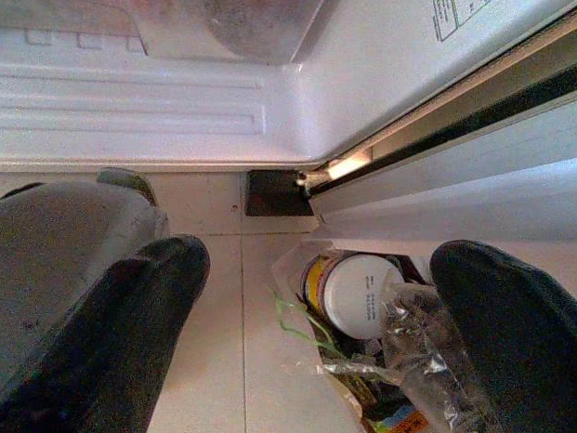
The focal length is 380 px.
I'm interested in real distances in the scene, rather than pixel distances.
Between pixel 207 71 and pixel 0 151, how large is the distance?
0.747ft

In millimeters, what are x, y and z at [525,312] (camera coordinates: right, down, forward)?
(44, 18, 70)

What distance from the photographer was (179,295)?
90mm

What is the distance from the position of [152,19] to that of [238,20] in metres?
0.084

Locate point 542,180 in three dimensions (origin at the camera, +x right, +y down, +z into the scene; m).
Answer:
(0.092, -0.013, 0.136)

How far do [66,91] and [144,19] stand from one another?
112mm

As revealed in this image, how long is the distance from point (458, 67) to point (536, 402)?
150 millimetres

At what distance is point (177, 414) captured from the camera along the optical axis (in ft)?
1.760

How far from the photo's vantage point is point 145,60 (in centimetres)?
40.0

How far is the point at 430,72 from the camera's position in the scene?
0.627 ft

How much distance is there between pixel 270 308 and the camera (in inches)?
22.65

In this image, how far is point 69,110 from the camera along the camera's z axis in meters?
0.388

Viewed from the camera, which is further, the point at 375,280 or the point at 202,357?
the point at 202,357

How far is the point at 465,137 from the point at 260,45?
0.991 feet

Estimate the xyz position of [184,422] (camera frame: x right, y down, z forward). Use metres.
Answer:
(-0.149, 0.294, 0.538)

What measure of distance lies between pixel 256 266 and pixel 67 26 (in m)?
0.377

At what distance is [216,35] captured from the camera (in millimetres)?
401

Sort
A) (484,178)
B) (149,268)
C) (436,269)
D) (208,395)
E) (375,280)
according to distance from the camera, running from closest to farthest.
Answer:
(149,268), (436,269), (484,178), (375,280), (208,395)

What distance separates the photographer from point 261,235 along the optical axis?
1.890ft

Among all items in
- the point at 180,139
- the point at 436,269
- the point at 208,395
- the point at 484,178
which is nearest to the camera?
the point at 436,269

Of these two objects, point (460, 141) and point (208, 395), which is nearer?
point (460, 141)

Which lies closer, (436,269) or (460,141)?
(436,269)

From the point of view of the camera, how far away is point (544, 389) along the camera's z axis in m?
0.066
